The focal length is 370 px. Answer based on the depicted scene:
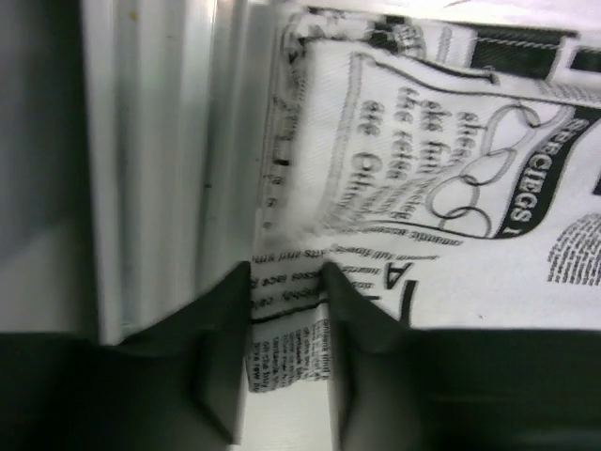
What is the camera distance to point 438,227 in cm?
14.1

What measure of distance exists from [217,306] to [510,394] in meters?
0.078

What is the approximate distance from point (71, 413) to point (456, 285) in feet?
0.475

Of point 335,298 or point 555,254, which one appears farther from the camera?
point 555,254

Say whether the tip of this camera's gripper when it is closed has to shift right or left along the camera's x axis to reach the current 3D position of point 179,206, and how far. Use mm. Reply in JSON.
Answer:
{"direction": "left", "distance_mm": 42}

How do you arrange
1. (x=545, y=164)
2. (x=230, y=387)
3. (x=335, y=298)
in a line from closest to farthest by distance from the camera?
(x=230, y=387) < (x=335, y=298) < (x=545, y=164)

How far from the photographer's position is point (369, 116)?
117 millimetres

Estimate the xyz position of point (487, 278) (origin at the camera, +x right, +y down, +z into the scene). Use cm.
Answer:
(7.8, 2.2, 15.0)

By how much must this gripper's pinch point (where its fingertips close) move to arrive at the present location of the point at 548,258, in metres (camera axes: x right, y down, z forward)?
(0.110, -0.003, 0.001)

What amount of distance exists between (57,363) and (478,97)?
0.433 feet

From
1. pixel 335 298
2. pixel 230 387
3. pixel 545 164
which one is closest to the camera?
pixel 230 387

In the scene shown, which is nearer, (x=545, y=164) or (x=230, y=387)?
(x=230, y=387)

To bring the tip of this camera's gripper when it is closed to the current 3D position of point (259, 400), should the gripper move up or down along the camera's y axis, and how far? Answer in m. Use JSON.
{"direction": "down", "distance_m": 0.073}

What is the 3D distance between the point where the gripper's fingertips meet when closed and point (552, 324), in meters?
0.117

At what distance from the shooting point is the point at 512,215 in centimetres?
14.1

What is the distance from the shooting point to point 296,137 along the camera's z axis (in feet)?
0.379

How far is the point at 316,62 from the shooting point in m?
0.106

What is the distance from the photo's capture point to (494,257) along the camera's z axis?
14.9 cm

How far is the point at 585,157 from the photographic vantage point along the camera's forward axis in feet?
0.439

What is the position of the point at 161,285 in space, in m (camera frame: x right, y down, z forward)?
(-0.062, 0.027, 0.164)

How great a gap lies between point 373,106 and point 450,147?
33 millimetres

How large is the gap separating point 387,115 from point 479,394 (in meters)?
0.101

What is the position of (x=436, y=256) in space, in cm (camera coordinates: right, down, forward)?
(5.5, 1.2, 14.6)

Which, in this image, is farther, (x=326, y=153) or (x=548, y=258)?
(x=548, y=258)

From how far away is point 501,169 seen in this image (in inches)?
5.27

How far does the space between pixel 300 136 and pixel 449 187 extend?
59 mm

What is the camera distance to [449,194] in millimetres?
135
